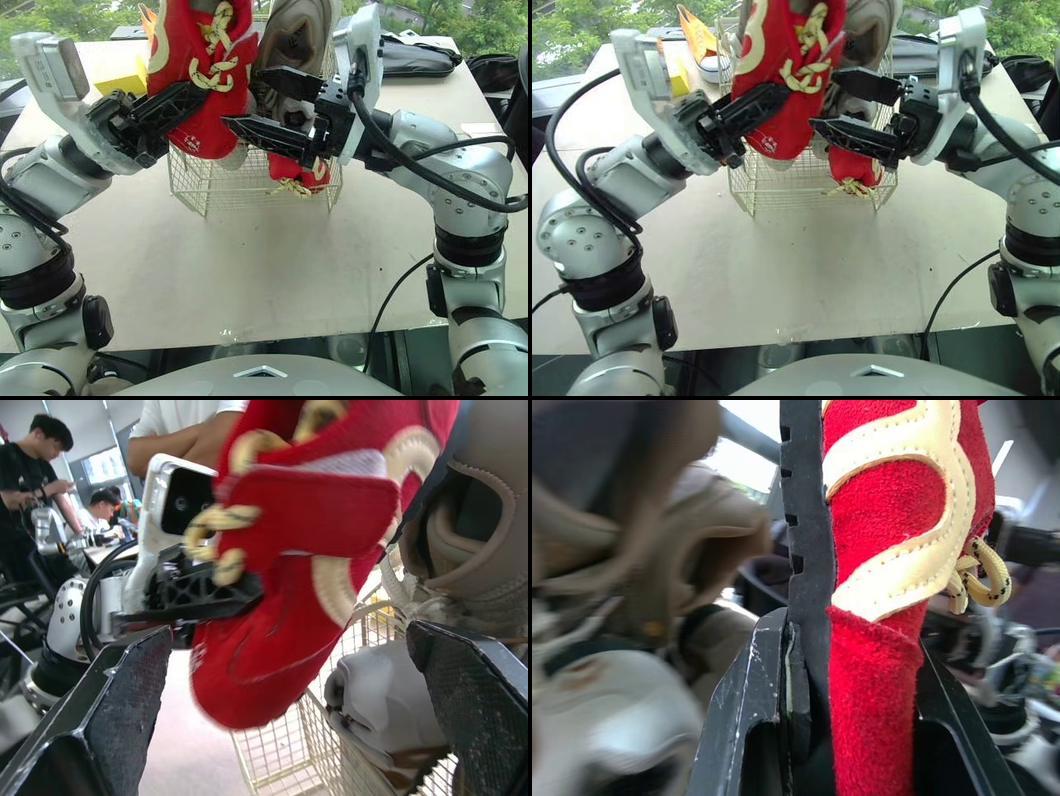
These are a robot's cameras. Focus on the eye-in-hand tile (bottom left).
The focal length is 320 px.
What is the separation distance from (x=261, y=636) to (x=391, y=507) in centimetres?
5.6

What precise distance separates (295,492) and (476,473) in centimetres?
9.0

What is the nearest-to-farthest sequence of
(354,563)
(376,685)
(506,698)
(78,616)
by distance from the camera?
(506,698), (354,563), (376,685), (78,616)

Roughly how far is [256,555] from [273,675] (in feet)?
0.14

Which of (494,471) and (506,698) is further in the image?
(494,471)

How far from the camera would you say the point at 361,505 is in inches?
2.99

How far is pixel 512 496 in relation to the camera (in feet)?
0.39

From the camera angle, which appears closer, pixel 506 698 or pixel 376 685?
pixel 506 698

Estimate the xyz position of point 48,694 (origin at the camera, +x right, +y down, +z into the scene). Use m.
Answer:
(-0.186, 0.082, 0.278)

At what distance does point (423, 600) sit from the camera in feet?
0.60

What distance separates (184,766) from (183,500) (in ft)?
1.00

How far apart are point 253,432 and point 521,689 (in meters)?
0.08

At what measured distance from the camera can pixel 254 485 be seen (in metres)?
0.08

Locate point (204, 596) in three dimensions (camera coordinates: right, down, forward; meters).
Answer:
(-0.026, -0.001, 0.144)

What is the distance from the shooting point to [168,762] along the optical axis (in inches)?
14.64

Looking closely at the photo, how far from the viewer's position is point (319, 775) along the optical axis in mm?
312

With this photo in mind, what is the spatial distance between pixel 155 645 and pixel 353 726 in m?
0.12

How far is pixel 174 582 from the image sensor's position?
160 mm

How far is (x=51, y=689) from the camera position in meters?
0.28

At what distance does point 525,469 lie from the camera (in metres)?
0.11

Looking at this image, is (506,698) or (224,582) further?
(224,582)

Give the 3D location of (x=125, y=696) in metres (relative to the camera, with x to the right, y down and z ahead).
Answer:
(-0.030, 0.021, 0.071)

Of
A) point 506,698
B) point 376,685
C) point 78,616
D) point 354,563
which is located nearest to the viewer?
point 506,698
